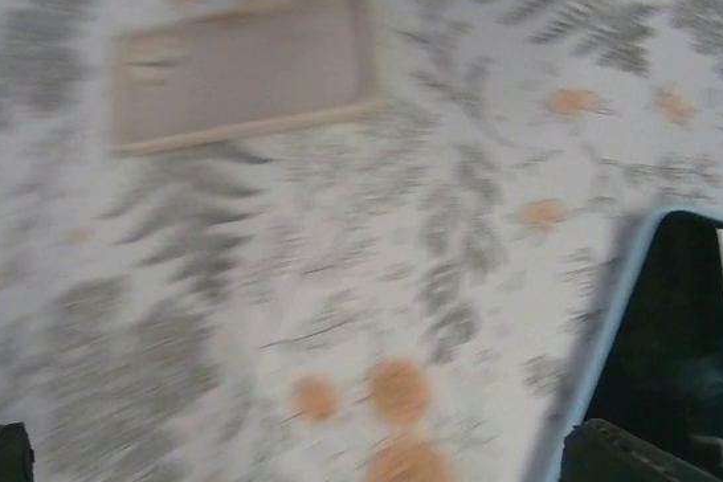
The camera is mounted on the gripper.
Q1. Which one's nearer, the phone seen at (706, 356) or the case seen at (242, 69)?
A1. phone

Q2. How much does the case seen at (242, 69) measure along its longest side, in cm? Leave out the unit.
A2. 15.9

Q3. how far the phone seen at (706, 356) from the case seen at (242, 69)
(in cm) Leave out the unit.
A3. 26.1

